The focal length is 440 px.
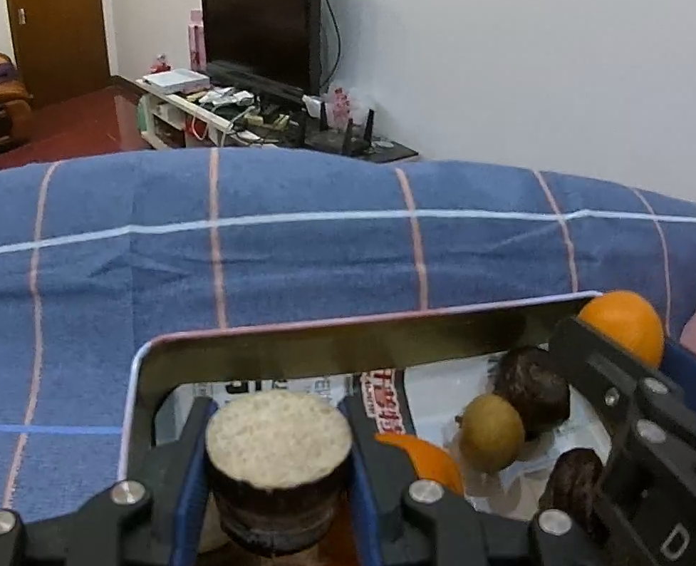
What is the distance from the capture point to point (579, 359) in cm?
11.8

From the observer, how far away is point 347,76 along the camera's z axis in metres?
1.38

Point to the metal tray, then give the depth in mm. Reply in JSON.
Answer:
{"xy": [360, 345], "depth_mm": 160}

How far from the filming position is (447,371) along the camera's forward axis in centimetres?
18.3

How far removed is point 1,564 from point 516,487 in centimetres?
16.5

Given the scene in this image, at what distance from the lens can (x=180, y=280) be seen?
0.580ft

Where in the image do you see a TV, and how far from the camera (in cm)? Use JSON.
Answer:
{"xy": [259, 26], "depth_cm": 138.5}

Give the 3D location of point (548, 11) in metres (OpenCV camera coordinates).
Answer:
(0.497, -0.628, 0.801)

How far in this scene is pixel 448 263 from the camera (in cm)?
19.8

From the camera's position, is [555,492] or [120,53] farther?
[120,53]

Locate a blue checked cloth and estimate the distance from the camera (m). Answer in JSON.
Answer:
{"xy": [3, 312], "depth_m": 0.159}

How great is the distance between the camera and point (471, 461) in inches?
5.87

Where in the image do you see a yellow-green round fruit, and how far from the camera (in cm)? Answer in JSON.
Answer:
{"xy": [491, 432], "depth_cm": 14.5}

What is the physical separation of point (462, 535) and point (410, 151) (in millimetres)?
1316

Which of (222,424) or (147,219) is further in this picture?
(147,219)

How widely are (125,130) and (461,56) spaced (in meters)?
2.37

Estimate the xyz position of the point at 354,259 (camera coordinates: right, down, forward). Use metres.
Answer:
(0.003, -0.010, 0.191)

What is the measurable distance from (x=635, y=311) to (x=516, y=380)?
5.6 centimetres

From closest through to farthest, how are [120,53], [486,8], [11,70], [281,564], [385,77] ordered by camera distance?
[281,564]
[486,8]
[385,77]
[11,70]
[120,53]

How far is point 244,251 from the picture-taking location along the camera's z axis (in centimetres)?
18.3

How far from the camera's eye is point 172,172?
0.19m
